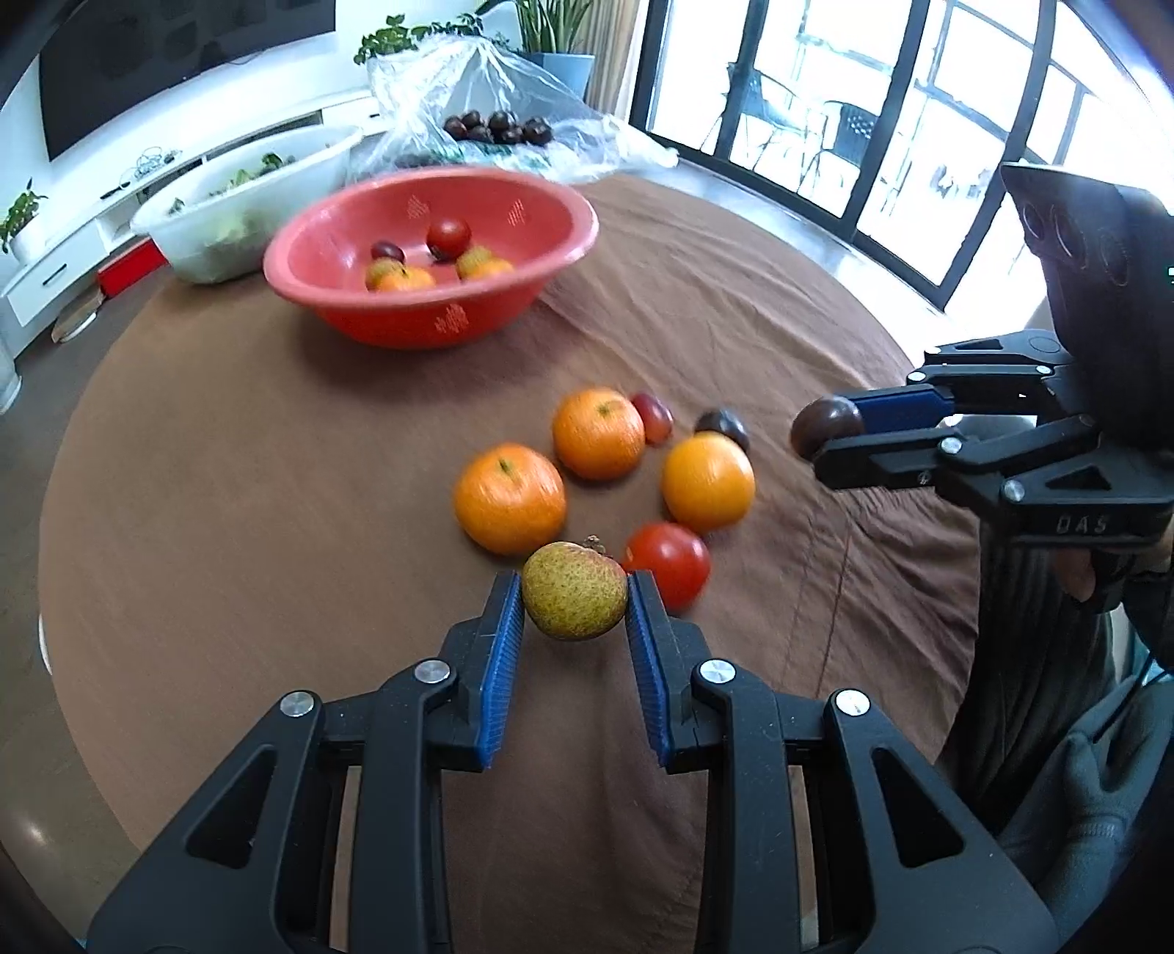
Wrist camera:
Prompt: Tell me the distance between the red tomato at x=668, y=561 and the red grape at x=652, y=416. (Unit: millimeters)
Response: Around 78 mm, point to point.

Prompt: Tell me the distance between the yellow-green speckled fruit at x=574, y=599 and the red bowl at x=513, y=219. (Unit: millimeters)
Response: Around 278 mm, point to point.

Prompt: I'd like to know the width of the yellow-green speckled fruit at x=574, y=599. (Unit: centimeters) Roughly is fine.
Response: About 3 cm, judging by the image.

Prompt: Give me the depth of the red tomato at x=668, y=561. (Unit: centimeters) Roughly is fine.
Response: 15 cm from the camera.

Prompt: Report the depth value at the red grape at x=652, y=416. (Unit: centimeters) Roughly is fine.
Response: The red grape at x=652, y=416 sits about 20 cm away.

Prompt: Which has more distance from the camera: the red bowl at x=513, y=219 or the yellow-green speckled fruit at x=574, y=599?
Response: The red bowl is the farther one.

